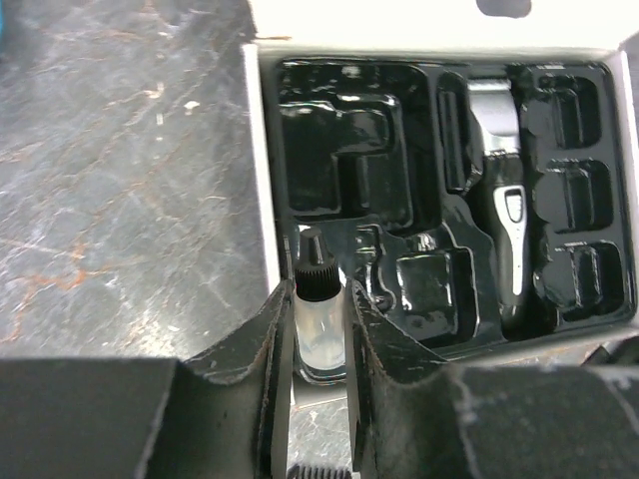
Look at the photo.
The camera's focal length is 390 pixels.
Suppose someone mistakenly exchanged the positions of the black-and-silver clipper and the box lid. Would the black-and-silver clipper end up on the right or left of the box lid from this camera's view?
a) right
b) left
b) left
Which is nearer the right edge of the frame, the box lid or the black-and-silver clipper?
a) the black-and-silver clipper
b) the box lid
a) the black-and-silver clipper
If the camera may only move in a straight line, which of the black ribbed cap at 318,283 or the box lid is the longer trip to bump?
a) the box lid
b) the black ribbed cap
a) the box lid
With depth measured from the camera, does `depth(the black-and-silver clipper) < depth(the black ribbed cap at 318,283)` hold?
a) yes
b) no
b) no
